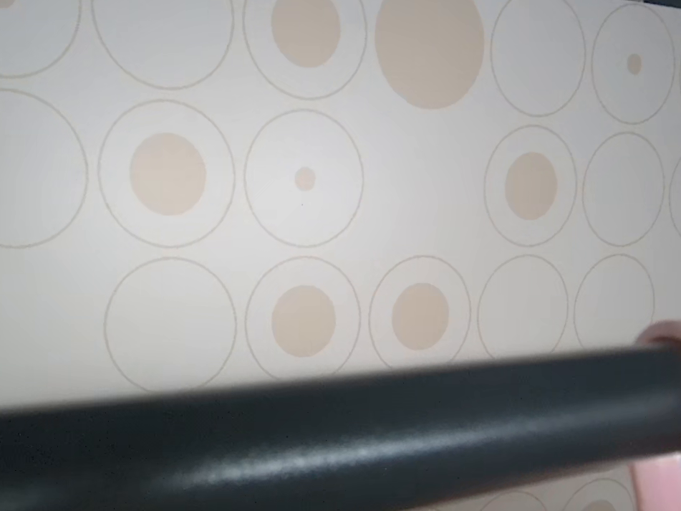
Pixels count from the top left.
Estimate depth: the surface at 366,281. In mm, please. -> Depth: 430 mm.
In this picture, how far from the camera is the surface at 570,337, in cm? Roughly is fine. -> I'd estimate 52 cm.
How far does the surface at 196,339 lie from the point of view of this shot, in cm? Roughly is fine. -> The depth is 37 cm.
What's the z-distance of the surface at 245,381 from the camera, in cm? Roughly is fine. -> Roughly 39 cm from the viewpoint.
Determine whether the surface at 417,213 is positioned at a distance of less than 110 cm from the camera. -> Yes
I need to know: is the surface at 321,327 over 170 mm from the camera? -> Yes
